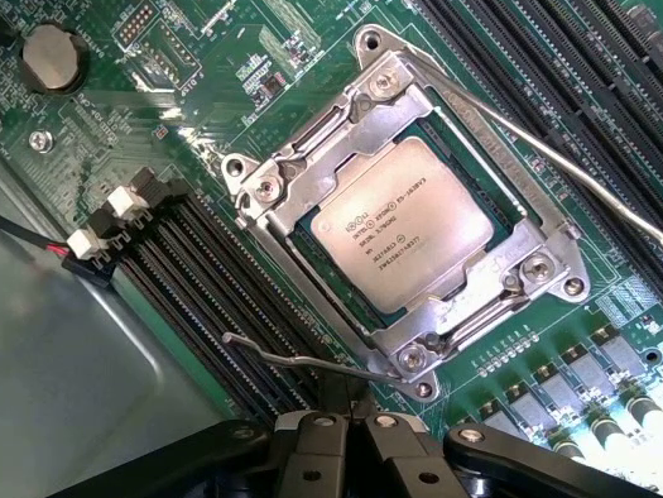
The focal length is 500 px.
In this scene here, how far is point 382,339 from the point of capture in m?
0.154

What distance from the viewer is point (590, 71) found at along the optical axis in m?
0.138

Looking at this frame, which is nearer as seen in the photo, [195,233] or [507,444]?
[507,444]

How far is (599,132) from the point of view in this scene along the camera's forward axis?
14.1 centimetres

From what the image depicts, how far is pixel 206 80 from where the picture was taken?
0.154 meters

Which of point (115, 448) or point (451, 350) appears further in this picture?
point (451, 350)

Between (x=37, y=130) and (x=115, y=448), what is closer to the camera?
(x=115, y=448)

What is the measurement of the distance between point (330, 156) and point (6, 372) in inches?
4.11

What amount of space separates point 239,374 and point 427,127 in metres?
0.102

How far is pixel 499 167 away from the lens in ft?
0.482

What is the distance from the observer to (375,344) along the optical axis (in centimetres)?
15.5

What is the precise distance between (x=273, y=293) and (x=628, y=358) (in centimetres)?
10.8

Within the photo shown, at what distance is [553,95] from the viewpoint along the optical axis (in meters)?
0.141

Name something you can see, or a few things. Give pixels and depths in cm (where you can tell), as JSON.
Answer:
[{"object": "thin wire lever", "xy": [594, 185]}, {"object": "coin battery", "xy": [54, 57], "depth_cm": 15.4}, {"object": "green motherboard", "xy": [219, 17], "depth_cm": 15.0}, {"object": "cpu", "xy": [403, 223], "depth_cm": 14.7}]

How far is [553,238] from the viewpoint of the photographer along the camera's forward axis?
0.485 ft

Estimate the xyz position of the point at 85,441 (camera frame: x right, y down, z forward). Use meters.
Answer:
(-0.065, 0.051, 0.127)

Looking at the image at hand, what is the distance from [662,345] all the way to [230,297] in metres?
0.133

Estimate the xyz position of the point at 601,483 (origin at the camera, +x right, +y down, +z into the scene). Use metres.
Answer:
(0.045, 0.039, 0.084)
